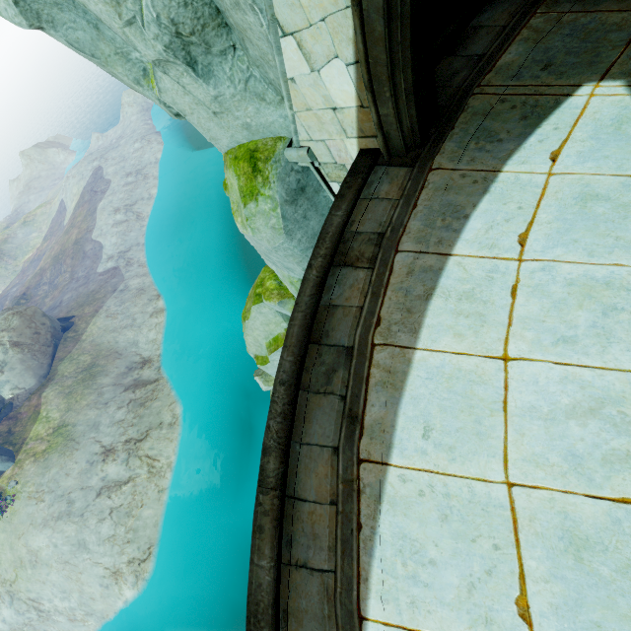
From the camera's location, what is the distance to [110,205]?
41875 millimetres

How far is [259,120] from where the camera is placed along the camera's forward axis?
4898 millimetres

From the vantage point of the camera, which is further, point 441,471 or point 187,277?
point 187,277

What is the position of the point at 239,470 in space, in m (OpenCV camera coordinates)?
(-5.92, 12.04, 24.45)

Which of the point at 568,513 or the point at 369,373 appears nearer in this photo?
the point at 568,513

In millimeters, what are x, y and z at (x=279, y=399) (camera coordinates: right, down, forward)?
(-356, 835, 3125)

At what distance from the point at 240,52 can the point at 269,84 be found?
48 centimetres

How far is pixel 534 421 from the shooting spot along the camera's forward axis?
2.15 meters

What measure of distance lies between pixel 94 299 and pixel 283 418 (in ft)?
125

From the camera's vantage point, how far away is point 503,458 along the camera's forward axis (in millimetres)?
2164

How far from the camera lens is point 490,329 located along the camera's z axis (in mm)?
2494

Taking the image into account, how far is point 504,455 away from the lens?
2168 mm

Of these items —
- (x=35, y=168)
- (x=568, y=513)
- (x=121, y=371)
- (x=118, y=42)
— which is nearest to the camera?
(x=568, y=513)

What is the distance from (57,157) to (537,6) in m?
96.1

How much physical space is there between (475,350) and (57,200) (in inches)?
2787

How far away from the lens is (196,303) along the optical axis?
30859 mm

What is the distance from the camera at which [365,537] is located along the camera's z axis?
2.40m

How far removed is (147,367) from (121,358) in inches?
99.6

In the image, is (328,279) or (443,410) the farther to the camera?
(328,279)

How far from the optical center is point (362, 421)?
2730 millimetres

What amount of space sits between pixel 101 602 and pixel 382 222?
31270mm

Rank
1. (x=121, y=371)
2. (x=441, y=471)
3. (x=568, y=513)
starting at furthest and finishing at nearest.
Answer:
1. (x=121, y=371)
2. (x=441, y=471)
3. (x=568, y=513)

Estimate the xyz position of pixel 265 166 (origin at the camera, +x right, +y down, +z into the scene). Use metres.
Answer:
(-0.82, -2.45, 5.18)
